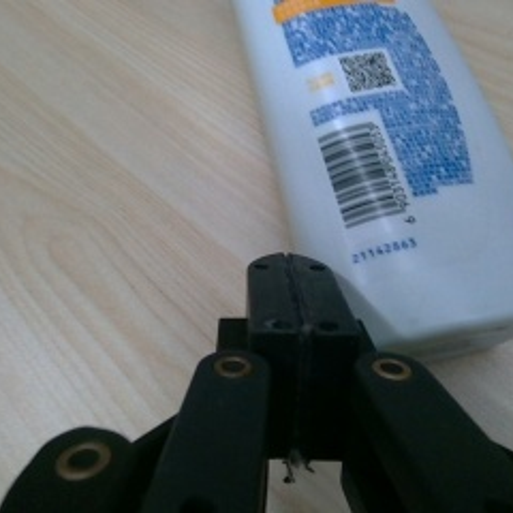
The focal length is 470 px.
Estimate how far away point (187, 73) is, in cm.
17.7
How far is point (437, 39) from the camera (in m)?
0.130
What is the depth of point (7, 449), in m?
0.132
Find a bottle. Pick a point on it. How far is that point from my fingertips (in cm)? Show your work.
Where the fingertips would meet: at (275, 283), depth: about 11.2 cm
Bottle: at (407, 201), depth: about 10.4 cm
Forward = object depth - fingertip depth = 10.4 - 11.2 = -0.8 cm
Right of the fingertips: about 2.9 cm
Down from the fingertips: about -1.9 cm
Straight-line distance = sqrt(forward^2 + right^2 + down^2) = sqrt((-0.8)^2 + 2.9^2 + (-1.9)^2) = 3.6 cm
